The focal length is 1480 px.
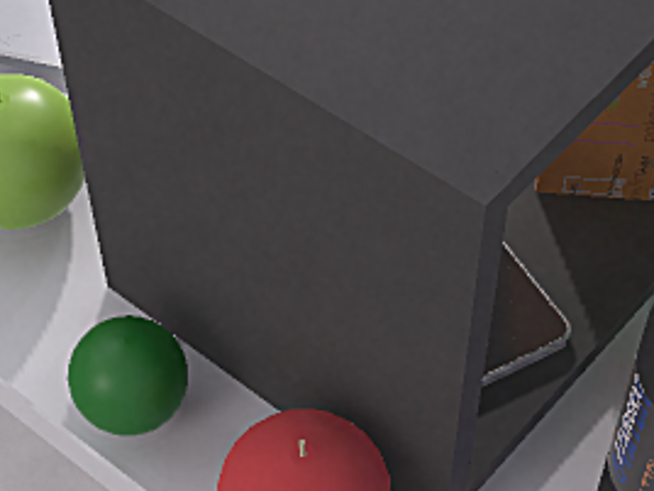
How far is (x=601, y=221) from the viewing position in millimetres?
767

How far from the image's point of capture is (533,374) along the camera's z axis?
70.8 cm

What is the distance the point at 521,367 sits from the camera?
708 millimetres

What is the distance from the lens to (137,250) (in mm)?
705

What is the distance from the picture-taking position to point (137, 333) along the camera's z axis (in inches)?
26.52

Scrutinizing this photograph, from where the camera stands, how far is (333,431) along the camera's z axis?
62.8 cm
